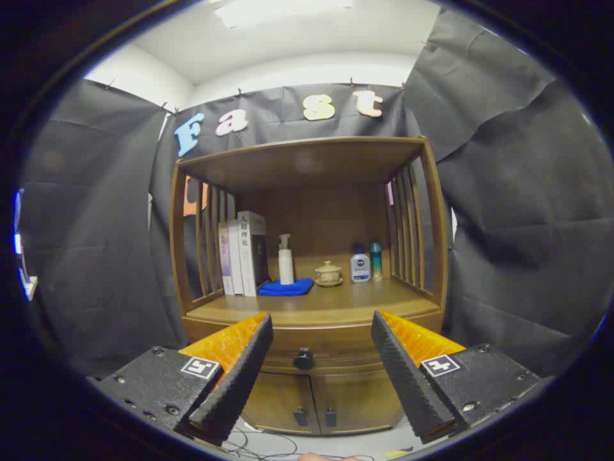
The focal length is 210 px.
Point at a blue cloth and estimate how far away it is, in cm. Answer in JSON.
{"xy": [273, 289], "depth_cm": 54.4}
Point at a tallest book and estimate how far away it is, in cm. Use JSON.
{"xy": [250, 219], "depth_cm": 54.5}
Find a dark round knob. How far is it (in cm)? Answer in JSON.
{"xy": [304, 360], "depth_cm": 27.4}
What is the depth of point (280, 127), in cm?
104.4
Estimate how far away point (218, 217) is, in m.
0.545
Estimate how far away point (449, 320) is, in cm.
83.7
